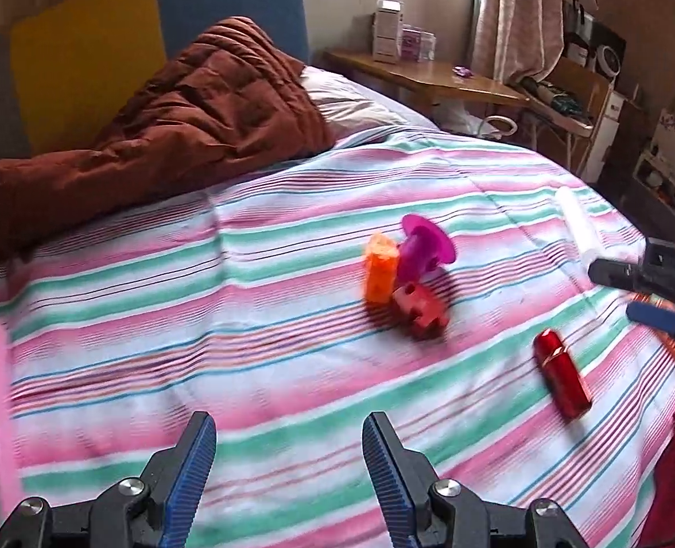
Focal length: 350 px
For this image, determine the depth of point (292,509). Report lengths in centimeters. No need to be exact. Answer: 15 cm.
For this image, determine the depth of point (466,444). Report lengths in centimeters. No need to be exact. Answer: 19 cm.
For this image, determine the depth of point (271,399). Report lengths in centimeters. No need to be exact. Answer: 20 cm.
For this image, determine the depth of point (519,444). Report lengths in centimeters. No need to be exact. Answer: 19 cm.
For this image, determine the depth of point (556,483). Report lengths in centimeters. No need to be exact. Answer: 17 cm.
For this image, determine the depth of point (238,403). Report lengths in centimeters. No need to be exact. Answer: 20 cm.
